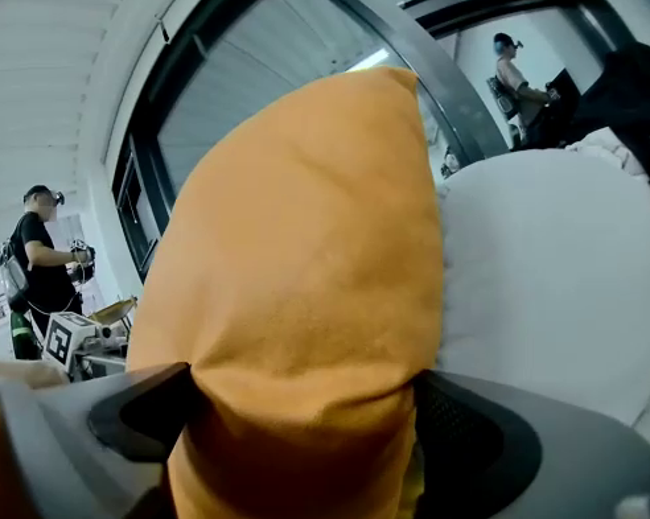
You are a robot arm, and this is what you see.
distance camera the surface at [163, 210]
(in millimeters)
1193 millimeters.
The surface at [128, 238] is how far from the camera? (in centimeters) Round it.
155 centimeters.
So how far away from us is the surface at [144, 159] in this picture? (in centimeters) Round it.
114 centimeters.
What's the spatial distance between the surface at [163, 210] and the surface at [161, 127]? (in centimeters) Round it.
83 centimeters.
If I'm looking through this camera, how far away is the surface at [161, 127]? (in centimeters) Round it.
125 centimeters.
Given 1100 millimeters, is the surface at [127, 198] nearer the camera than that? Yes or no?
No.
